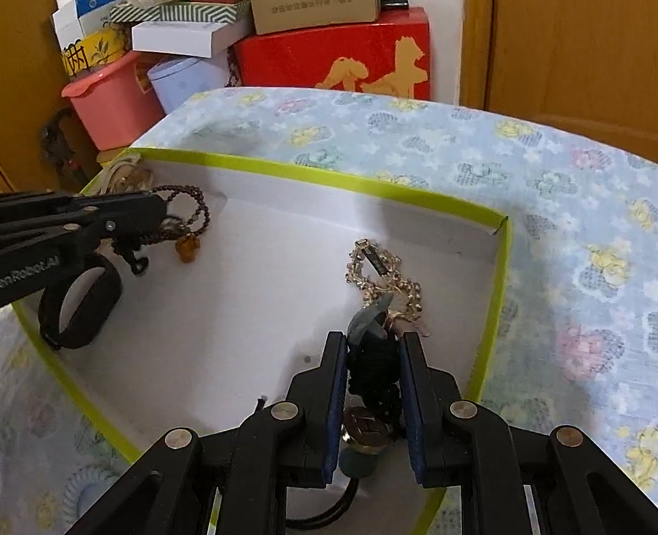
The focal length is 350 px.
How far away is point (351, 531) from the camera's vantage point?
0.316ft

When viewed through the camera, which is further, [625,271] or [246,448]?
[625,271]

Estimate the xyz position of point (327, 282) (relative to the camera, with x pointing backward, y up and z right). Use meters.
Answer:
(-0.164, -0.007, -0.001)

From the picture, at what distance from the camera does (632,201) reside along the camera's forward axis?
0.162 meters

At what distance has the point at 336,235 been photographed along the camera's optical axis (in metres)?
0.179

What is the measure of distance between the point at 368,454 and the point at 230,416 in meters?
0.059

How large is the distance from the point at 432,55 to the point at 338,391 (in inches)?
33.14

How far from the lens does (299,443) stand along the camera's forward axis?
72 millimetres

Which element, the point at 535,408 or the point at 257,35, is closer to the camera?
the point at 535,408

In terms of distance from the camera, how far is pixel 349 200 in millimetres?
169

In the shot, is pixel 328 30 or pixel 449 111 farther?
pixel 328 30

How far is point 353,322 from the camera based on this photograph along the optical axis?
0.403 feet

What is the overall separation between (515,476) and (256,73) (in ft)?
2.490

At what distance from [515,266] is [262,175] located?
5.60 inches

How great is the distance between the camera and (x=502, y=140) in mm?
214

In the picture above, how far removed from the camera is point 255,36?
22.98 inches

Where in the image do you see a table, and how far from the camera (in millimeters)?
(627, 239), 146 millimeters

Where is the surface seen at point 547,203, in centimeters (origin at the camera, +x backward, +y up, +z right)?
(-17.3, 3.7, 12.7)
